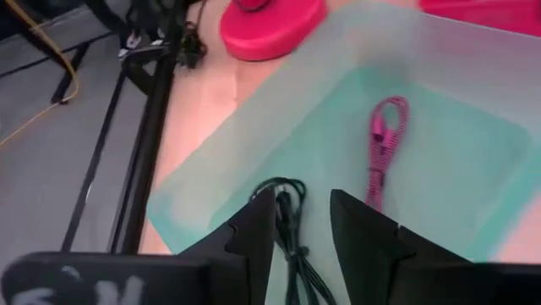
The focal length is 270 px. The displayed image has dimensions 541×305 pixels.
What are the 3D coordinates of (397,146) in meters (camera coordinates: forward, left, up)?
(0.232, -0.106, 0.007)

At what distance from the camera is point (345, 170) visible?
0.237 metres

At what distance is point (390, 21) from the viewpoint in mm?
228

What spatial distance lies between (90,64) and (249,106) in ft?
8.482

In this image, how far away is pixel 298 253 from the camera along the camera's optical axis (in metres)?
0.207

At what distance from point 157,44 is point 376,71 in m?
0.300

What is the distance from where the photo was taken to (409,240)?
0.214 feet

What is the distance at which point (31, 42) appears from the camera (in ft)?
6.833

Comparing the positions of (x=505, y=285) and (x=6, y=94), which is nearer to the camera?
(x=505, y=285)

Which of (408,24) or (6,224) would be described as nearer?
(408,24)

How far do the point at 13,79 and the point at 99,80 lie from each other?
3.970ft

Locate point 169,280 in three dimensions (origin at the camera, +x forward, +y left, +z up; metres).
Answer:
(0.036, 0.014, -0.016)

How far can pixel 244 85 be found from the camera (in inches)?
13.04

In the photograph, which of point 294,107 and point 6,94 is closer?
point 294,107

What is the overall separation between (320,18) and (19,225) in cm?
194.4

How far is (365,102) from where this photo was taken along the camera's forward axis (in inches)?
10.46

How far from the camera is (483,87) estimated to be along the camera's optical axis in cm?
21.3

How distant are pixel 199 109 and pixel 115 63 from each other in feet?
7.182

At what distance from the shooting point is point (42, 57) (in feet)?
8.397

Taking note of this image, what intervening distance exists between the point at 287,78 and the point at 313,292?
17.0 cm

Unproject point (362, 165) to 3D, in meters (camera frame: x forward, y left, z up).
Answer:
(0.235, -0.077, -0.009)

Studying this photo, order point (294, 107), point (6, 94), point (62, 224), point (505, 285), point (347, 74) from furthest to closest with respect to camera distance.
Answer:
point (6, 94) > point (62, 224) > point (347, 74) > point (294, 107) > point (505, 285)

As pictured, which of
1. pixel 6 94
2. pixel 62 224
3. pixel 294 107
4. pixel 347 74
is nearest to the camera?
pixel 294 107
